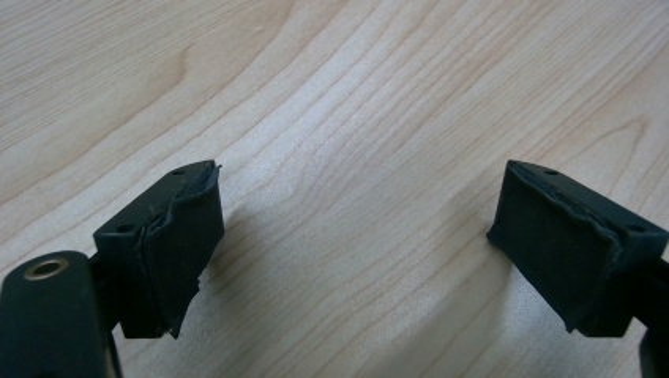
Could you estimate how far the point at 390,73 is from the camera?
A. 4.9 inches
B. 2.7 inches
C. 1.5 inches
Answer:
A
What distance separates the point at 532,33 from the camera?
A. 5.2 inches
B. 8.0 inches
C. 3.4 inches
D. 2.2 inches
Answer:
A
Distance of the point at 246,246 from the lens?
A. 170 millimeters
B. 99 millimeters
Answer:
B
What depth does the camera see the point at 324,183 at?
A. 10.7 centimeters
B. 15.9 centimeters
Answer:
A
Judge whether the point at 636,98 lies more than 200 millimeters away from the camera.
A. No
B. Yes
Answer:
A
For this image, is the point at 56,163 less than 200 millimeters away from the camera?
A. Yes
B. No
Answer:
A
